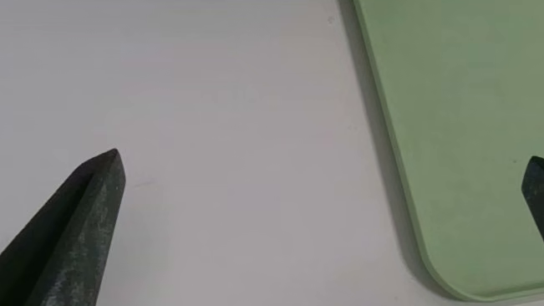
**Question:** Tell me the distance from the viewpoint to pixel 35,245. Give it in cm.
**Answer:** 9.2 centimeters

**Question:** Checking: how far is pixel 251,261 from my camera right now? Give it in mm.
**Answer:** 285 millimeters

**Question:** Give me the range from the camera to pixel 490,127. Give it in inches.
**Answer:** 14.0 inches

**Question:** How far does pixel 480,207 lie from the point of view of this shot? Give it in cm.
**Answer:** 32.6 centimeters

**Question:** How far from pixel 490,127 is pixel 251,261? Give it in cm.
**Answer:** 18.6 centimeters

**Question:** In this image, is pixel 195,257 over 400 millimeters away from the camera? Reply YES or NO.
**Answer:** NO

